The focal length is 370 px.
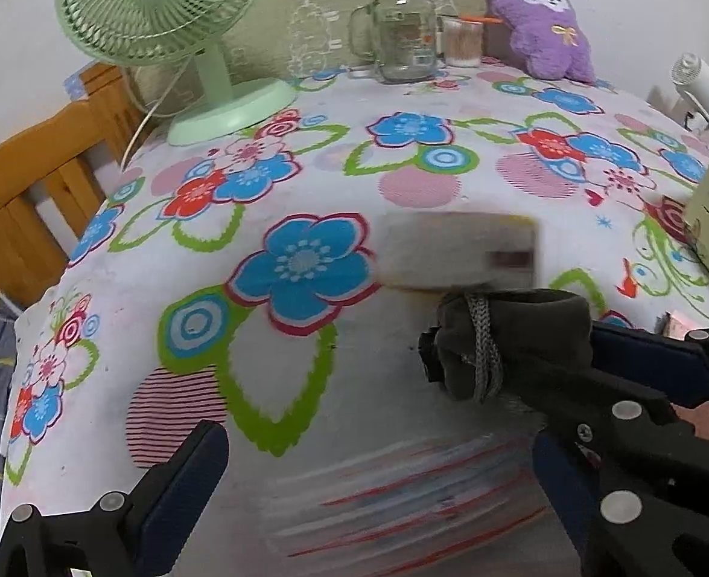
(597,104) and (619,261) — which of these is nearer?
(619,261)

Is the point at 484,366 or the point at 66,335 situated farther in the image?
the point at 66,335

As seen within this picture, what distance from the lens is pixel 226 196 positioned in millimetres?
269

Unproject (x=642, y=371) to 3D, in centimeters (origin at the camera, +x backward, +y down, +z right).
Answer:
(-8.2, 2.2, 8.4)

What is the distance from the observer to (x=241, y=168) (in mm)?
298

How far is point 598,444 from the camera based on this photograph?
0.193 feet

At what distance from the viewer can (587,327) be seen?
9.6 cm

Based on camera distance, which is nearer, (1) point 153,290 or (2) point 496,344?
(2) point 496,344

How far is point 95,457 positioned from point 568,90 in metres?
0.577

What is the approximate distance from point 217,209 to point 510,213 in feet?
0.657

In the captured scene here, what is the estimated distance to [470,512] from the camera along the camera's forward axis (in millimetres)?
105

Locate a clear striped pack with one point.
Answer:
[410, 507]

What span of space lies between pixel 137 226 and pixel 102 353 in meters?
0.128

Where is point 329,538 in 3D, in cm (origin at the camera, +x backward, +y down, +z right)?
(-10.6, 8.4, -1.0)

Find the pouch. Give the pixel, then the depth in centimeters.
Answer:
(495, 343), 10.7 centimeters

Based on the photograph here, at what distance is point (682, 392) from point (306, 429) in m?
0.130

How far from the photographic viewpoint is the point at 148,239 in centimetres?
24.9

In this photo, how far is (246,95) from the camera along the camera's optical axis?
402 millimetres

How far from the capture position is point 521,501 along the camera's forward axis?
10.3cm
